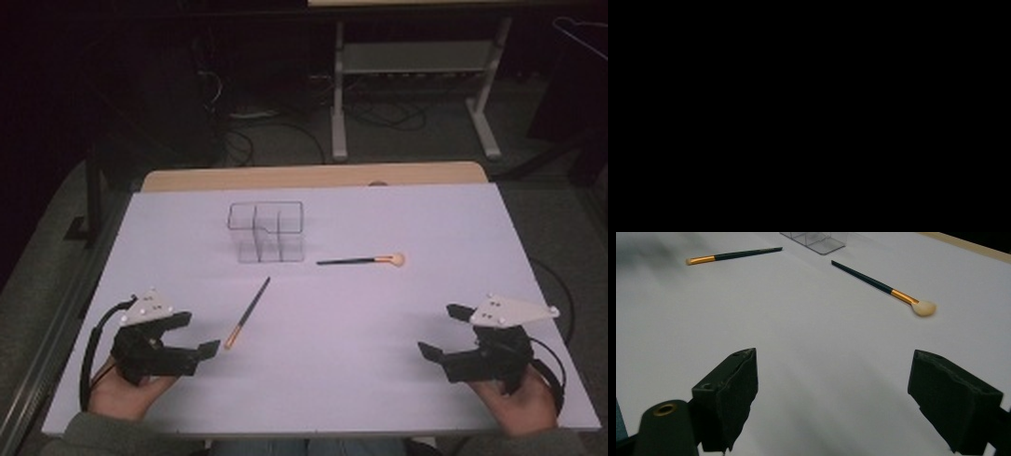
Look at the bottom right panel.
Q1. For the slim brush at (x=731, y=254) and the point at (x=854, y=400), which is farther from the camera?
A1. The slim brush at (x=731, y=254)

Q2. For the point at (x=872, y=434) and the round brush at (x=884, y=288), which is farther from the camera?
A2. The round brush at (x=884, y=288)

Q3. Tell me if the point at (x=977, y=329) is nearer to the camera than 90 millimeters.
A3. No

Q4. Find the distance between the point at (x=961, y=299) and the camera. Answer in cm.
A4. 25.5 centimeters

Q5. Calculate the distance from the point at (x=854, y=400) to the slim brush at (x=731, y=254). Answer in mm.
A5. 299 millimeters

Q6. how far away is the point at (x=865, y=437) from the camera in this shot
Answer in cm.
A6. 15.2 centimeters

